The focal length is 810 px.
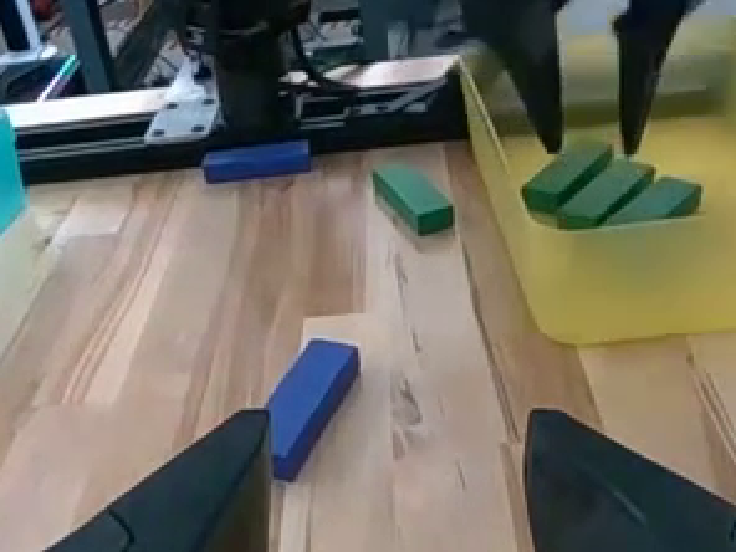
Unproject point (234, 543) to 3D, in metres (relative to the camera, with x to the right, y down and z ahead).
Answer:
(-0.013, 0.027, 0.079)

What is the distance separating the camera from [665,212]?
1.449 feet

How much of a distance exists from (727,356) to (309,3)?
1.198 ft

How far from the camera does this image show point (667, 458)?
31.8 cm

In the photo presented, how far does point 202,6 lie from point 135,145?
0.115 meters

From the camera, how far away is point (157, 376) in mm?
395

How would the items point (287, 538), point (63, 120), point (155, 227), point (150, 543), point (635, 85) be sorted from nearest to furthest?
point (150, 543) → point (287, 538) → point (635, 85) → point (155, 227) → point (63, 120)

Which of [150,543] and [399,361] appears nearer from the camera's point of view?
[150,543]

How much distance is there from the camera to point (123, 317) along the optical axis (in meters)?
0.441

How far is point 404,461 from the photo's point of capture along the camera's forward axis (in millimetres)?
330

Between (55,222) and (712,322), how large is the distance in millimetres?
415

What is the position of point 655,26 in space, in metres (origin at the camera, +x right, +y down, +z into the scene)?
(0.123, -0.107, 0.355)

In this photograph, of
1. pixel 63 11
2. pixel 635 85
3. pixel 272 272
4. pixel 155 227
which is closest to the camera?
pixel 635 85

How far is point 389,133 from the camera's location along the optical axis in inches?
23.14

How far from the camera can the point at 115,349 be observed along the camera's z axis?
0.417m

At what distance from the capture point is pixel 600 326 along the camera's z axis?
0.375 meters

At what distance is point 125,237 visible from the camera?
1.705 feet

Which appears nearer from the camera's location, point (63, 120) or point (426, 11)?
point (426, 11)

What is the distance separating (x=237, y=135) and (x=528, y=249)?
0.293m

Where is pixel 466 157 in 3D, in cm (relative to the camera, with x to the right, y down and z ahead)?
(6.7, -8.1, 56.2)

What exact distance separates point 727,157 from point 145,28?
1.814 m

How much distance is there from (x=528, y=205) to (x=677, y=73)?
0.552 ft

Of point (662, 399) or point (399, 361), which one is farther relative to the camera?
point (399, 361)
